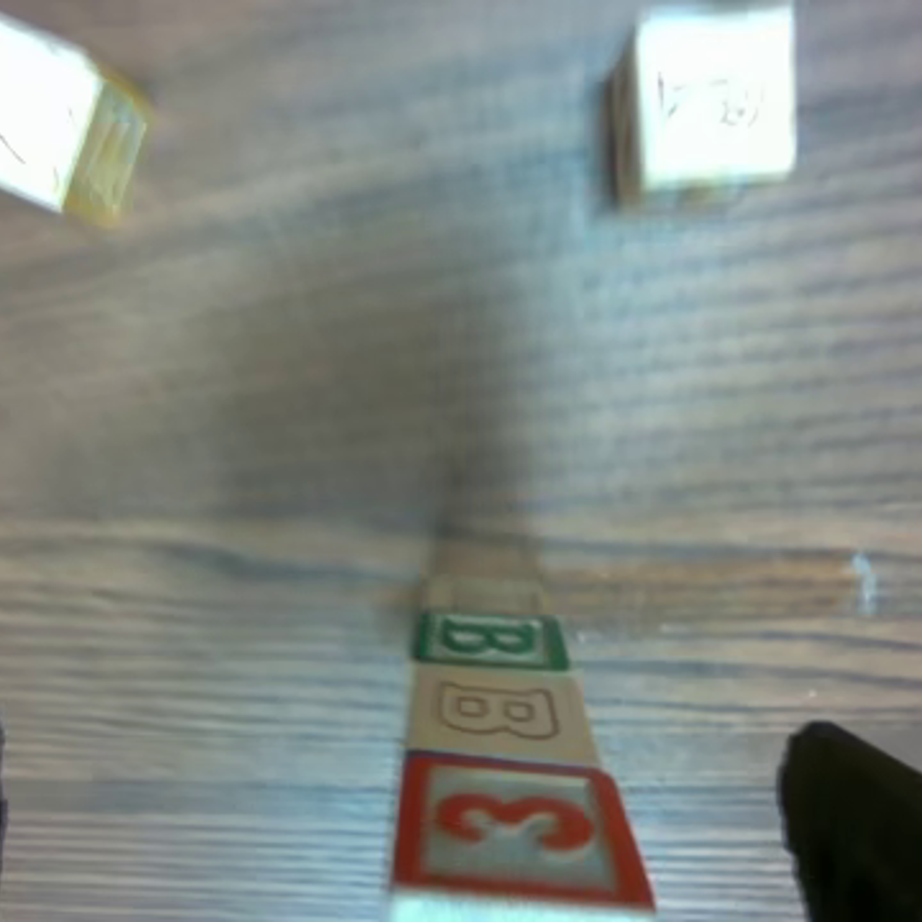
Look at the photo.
Question: Is the target, the tower at pixel [493, 769], left or right of where the fingers are?
Answer: right

Question: Tell me how the hand must move, in its own frame, to be at the tilted cube at pixel [24, 108].
Answer: left by 3.1 inches, up by 2.6 inches, forward by 4.3 inches

Question: Give the horizontal offset in the image from the fingertips to the pale cube at pixel [708, 98].
Answer: right by 2.2 inches

Question: From the hand camera, give the tower at pixel [493, 769]'s vertical offset from the gripper centerline.
Answer: down by 0.6 inches

Question: What up/down adjustment of the end effector, in its own frame, centers it on the pale cube at pixel [708, 98]?
Answer: up by 2.7 inches

